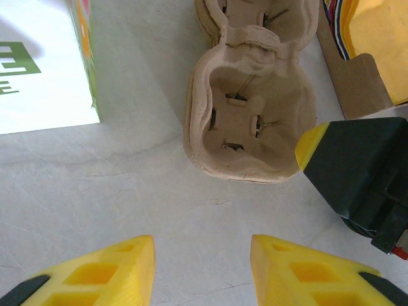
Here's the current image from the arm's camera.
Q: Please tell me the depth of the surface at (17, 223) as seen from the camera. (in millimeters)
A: About 194 millimeters.
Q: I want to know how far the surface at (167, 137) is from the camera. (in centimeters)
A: About 23.5 centimeters from the camera.
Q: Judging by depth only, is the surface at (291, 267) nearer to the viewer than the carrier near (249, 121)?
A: yes
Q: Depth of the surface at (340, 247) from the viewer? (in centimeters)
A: It's 27.9 centimeters away.
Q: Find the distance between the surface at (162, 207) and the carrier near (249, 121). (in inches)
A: Just about 4.6 inches.
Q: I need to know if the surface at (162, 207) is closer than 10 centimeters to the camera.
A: no
